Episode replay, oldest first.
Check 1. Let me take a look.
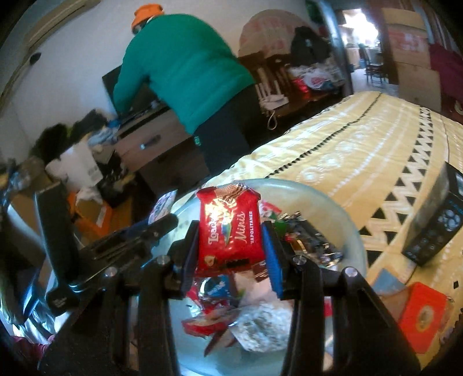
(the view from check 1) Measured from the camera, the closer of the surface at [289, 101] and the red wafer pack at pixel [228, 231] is the red wafer pack at pixel [228, 231].
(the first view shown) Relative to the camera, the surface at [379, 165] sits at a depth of 15.4 inches.
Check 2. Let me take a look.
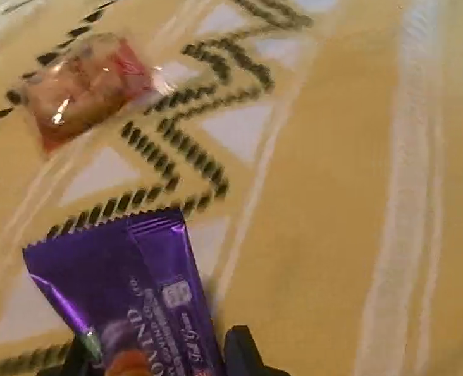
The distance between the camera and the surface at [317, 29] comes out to 8.6 inches.
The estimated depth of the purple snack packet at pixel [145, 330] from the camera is 3.7 inches.
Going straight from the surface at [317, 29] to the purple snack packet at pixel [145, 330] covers 7.8 inches.
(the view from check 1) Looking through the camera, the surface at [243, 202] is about 4.8 inches away.
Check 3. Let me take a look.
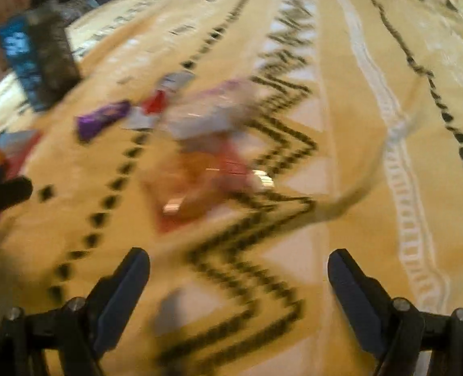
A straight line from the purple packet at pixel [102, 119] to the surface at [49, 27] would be 9.0 inches long.
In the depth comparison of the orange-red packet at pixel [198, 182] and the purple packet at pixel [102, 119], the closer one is the orange-red packet.
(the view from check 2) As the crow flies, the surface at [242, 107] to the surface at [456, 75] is 5.1 inches.
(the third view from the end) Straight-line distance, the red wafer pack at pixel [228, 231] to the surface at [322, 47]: 84.9 inches.
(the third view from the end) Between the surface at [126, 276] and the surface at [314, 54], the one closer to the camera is the surface at [126, 276].
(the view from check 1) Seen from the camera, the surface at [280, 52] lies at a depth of 57.5 inches.
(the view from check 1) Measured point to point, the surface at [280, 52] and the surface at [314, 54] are 14.9 inches apart.
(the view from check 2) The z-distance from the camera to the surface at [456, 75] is 7.5 inches.
